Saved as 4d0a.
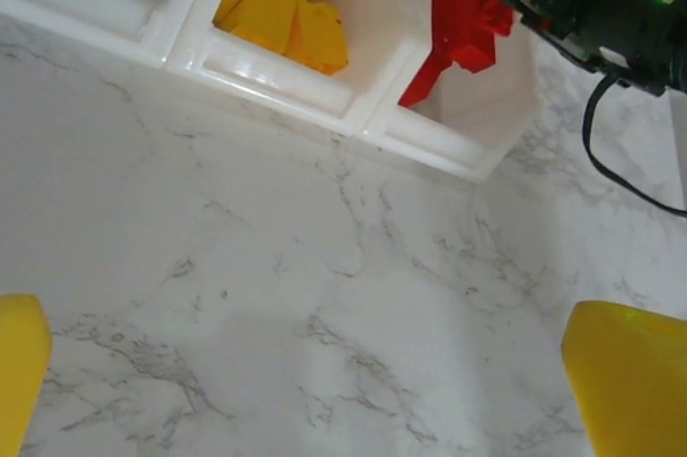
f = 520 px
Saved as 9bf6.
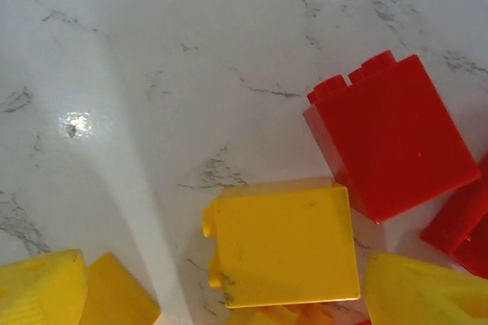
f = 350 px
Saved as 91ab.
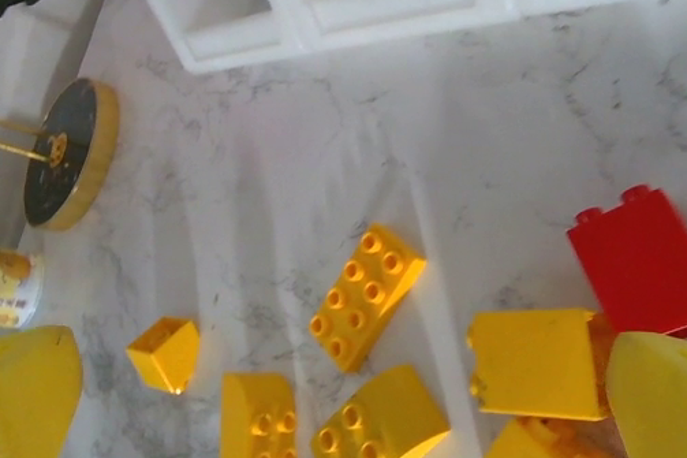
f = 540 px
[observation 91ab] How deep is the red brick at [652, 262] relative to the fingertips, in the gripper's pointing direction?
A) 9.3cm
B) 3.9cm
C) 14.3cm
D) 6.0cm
D
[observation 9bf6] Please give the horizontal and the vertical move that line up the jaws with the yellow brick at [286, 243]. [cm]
Right by 1.7cm and up by 0.2cm
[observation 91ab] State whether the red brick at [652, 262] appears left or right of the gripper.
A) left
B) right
B
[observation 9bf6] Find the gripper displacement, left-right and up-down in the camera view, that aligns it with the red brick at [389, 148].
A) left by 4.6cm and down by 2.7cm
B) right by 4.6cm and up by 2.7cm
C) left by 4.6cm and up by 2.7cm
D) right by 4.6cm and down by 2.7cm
B
